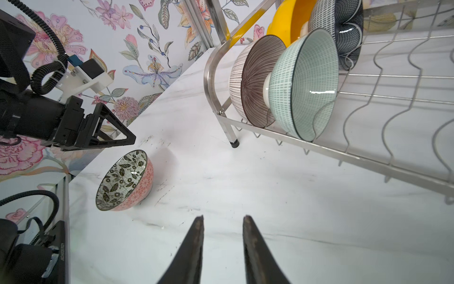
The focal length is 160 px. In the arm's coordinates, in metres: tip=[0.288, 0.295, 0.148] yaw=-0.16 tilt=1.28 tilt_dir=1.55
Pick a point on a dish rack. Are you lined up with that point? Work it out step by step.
Dish rack: at (364, 99)
Spot straight below the gripper: (267, 262)
Gap right in the picture ~ 0.197 m
Gap up in the picture ~ 0.184 m
Picture right, in the arm's axes = (cos(yaw), sin(yaw)) = (cos(-0.16), sin(-0.16)) = (0.987, -0.159)
Picture up, in the arm's axes = (-sin(yaw), cos(yaw)) = (0.159, 0.987)
Move = gap right * picture right + gap up * picture up = 0.197 * (0.987, -0.159) + 0.184 * (0.159, 0.987) = (0.224, 0.150) m
Goal = tip + move = (0.288, 0.295) + (0.224, 0.150) = (0.512, 0.445) m
Distance to move = sqrt(0.224**2 + 0.150**2) = 0.270 m
Lined up (within 0.02 m)? 0.270 >= 0.02, so no
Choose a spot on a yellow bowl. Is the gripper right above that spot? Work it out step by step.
Yellow bowl: at (292, 15)
Spot straight below the gripper: (267, 262)
Gap right in the picture ~ 0.116 m
Gap up in the picture ~ 0.236 m
Picture right, in the arm's axes = (cos(yaw), sin(yaw)) = (cos(-0.16), sin(-0.16)) = (0.987, -0.159)
Picture up, in the arm's axes = (-sin(yaw), cos(yaw)) = (0.159, 0.987)
Move = gap right * picture right + gap up * picture up = 0.116 * (0.987, -0.159) + 0.236 * (0.159, 0.987) = (0.152, 0.214) m
Goal = tip + move = (0.288, 0.295) + (0.152, 0.214) = (0.440, 0.509) m
Distance to move = sqrt(0.152**2 + 0.214**2) = 0.262 m
Lined up (within 0.02 m)? 0.262 >= 0.02, so no
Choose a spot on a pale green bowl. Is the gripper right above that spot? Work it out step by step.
Pale green bowl: at (305, 74)
Spot straight below the gripper: (267, 262)
Gap right in the picture ~ 0.108 m
Gap up in the picture ~ 0.173 m
Picture right, in the arm's axes = (cos(yaw), sin(yaw)) = (cos(-0.16), sin(-0.16)) = (0.987, -0.159)
Picture up, in the arm's axes = (-sin(yaw), cos(yaw)) = (0.159, 0.987)
Move = gap right * picture right + gap up * picture up = 0.108 * (0.987, -0.159) + 0.173 * (0.159, 0.987) = (0.134, 0.154) m
Goal = tip + move = (0.288, 0.295) + (0.134, 0.154) = (0.422, 0.449) m
Distance to move = sqrt(0.134**2 + 0.154**2) = 0.204 m
Lined up (within 0.02 m)? 0.204 >= 0.02, so no
